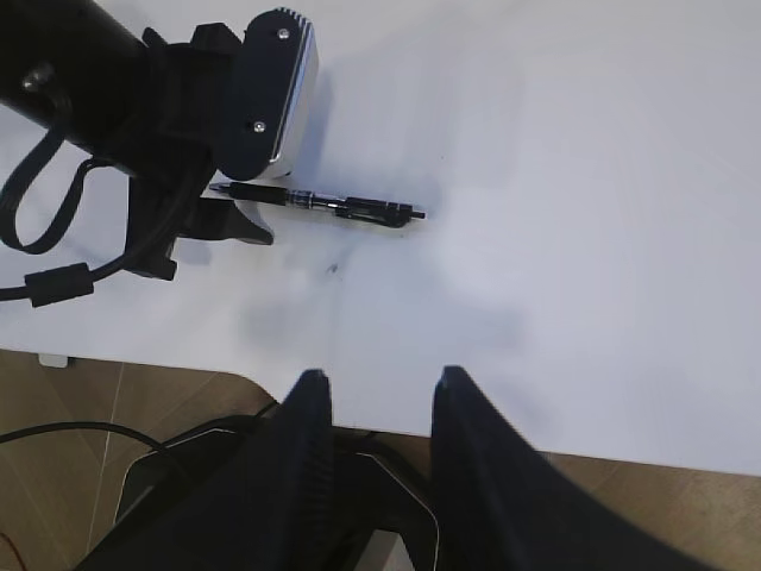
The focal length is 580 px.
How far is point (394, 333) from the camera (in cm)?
36.4
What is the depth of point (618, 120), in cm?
37.4
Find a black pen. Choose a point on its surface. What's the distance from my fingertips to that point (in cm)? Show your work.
Where the fingertips would meet: at (376, 384), depth: about 12.1 cm
Black pen: at (392, 214), depth: about 37.1 cm
Ahead = object depth - fingertip depth = 37.1 - 12.1 = 25.0 cm
Right of the fingertips: about 0.8 cm
Down from the fingertips: about -5.6 cm
Distance = sqrt(ahead^2 + right^2 + down^2) = sqrt(25.0^2 + 0.8^2 + (-5.6)^2) = 25.6 cm
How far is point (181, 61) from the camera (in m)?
0.25
